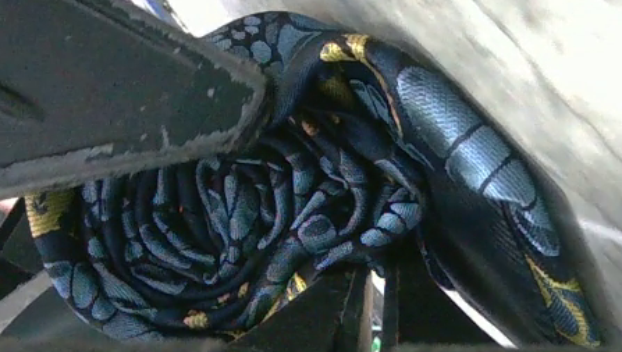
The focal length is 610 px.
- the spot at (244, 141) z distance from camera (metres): 0.106
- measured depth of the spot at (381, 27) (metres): 0.096
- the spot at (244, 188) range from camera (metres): 0.131
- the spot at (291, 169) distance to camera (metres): 0.126
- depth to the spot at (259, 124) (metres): 0.107
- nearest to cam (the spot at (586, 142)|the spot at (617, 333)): spot at (586, 142)
